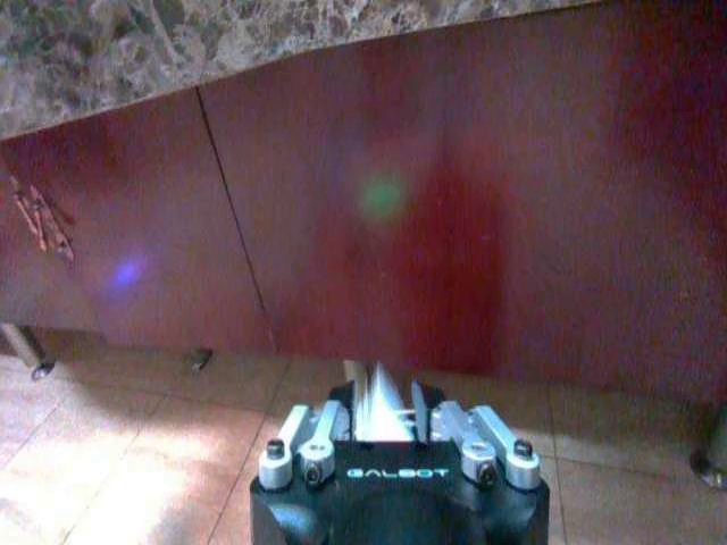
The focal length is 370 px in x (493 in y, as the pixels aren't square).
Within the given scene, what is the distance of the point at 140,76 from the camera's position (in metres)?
0.35

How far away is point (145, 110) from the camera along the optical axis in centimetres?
50.8

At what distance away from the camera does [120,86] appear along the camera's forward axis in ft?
1.16

